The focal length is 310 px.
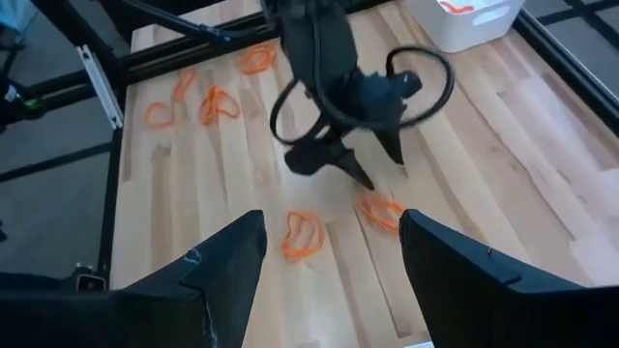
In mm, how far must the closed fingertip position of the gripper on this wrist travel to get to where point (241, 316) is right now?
44

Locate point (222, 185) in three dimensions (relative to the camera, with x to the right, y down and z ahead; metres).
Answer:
(-0.132, 0.018, 0.488)

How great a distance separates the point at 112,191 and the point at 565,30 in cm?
210.4

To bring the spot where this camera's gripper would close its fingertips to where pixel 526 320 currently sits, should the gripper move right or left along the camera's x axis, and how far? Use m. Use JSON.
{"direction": "right", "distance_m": 0.028}

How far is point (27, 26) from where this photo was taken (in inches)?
104.88

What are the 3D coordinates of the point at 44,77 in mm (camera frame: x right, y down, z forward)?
(-1916, -693, 2253)

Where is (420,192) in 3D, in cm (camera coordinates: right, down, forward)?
(15.2, 2.6, 42.5)

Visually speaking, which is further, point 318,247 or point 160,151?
point 160,151

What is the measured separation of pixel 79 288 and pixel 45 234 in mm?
1523

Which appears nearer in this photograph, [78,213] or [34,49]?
[78,213]

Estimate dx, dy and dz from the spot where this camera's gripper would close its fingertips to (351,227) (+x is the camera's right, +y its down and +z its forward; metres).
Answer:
(0.047, 0.054, 0.310)

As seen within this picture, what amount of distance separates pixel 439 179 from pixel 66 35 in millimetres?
658

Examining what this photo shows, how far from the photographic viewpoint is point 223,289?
0.07m

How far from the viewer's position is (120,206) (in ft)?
1.66

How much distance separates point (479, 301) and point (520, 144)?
0.45 meters

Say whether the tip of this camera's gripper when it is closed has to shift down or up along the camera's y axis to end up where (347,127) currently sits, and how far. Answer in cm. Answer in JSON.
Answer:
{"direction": "up", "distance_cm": 7.0}

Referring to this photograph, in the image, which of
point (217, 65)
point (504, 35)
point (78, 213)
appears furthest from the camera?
point (78, 213)

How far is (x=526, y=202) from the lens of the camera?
0.39 metres

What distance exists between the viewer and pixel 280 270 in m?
0.41

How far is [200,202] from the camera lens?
1.574 feet

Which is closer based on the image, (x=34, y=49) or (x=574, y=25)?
(x=574, y=25)

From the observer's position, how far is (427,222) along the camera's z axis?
3.64 inches

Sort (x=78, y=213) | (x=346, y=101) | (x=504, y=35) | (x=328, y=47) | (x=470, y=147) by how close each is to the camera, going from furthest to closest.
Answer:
(x=78, y=213) > (x=504, y=35) > (x=470, y=147) > (x=346, y=101) > (x=328, y=47)

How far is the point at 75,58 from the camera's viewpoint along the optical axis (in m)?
2.29

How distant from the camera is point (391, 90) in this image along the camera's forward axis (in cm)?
30.4

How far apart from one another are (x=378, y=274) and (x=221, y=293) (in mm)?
352

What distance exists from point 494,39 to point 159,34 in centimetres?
69.1
